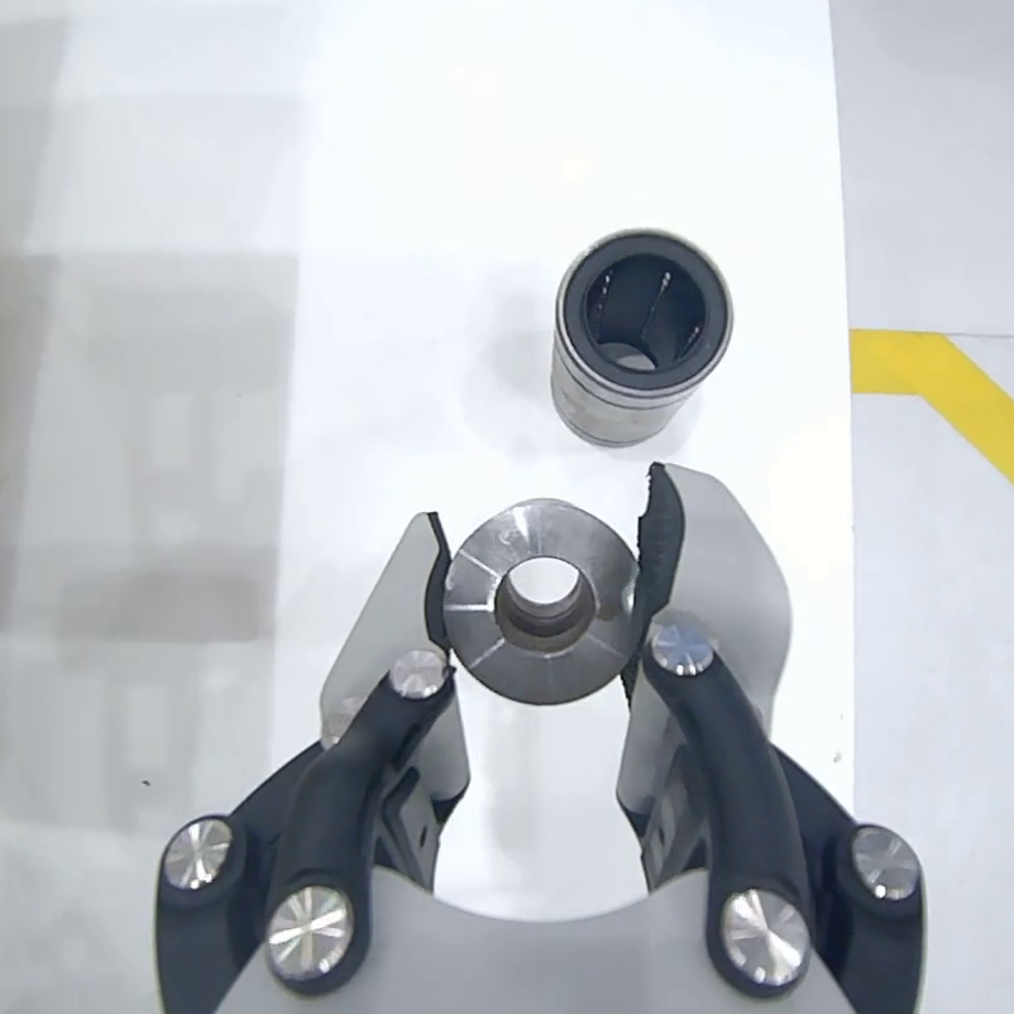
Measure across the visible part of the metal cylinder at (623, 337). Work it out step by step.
True size ≈ 4.9 cm
Edge pixels: (555, 332), (726, 345)
Size in the image = √((726 - 555)² + (345 - 332)²) = 171 px
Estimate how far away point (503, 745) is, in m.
0.23
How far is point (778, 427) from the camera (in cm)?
23.9
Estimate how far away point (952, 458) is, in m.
0.85
